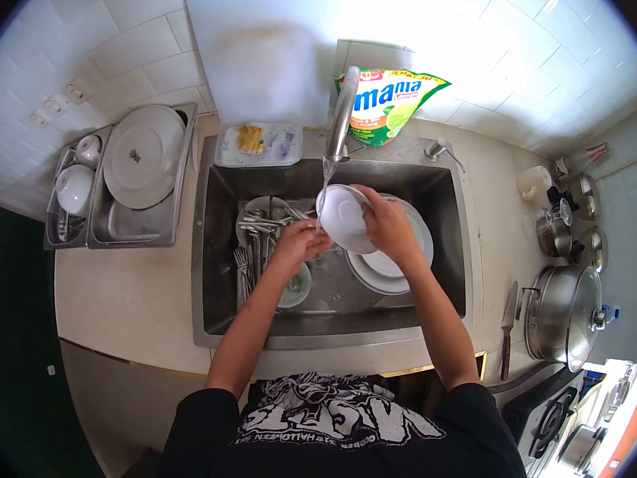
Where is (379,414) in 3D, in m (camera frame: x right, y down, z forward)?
(0.072, 0.204, 0.227)

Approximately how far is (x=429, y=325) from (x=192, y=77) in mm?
616

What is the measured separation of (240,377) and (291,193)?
48.6 centimetres

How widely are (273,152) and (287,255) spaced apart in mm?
206

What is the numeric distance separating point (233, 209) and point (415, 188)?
534 mm

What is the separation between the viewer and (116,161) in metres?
0.379

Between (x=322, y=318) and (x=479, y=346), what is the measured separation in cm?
42.2

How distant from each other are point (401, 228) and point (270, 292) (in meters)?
0.232

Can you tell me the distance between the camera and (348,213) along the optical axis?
1.425 feet

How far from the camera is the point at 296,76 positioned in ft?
1.230

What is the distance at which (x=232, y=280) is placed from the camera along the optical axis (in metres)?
0.643

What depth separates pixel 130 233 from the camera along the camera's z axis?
438mm

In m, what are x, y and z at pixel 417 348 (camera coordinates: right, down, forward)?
(0.197, 0.215, 0.423)

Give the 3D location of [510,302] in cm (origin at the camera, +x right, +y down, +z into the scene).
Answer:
(49.0, 15.6, 46.7)

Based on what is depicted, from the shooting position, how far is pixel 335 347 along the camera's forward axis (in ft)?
1.538

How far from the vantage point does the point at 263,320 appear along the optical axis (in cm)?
38.2

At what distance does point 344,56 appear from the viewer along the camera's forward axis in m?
0.359

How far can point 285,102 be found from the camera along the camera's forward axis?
1.403ft

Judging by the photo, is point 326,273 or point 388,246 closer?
point 388,246
